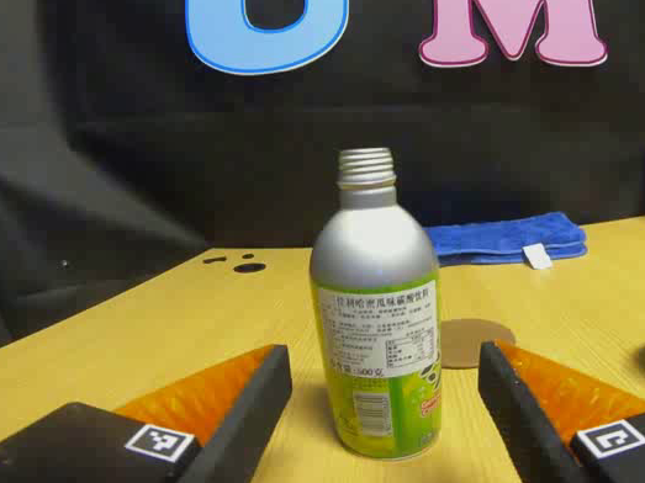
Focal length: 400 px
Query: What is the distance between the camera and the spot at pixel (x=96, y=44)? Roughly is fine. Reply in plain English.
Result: The depth is 58 cm.
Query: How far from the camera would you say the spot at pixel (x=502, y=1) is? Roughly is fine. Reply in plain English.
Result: Close to 48 cm.
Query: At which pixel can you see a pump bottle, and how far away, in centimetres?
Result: I can't see the pump bottle here.
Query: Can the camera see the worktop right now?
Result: yes
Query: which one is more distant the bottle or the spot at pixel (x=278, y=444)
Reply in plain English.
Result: My answer is the spot at pixel (x=278, y=444).
